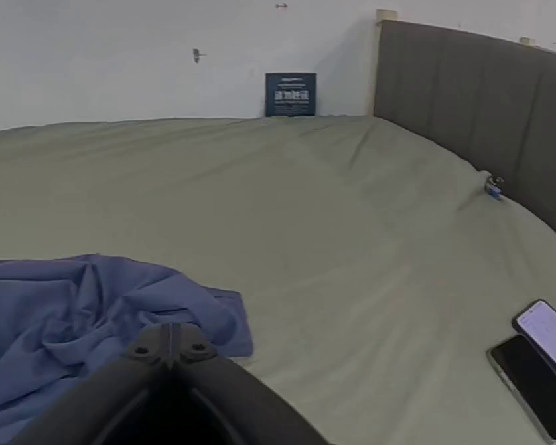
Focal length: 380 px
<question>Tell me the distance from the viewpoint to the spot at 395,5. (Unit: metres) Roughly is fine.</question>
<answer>About 1.15 m.</answer>
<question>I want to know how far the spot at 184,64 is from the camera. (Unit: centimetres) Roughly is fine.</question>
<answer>About 106 cm.</answer>
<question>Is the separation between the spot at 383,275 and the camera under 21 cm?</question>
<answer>No.</answer>
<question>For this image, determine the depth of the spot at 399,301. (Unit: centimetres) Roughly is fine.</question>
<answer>About 47 cm.</answer>
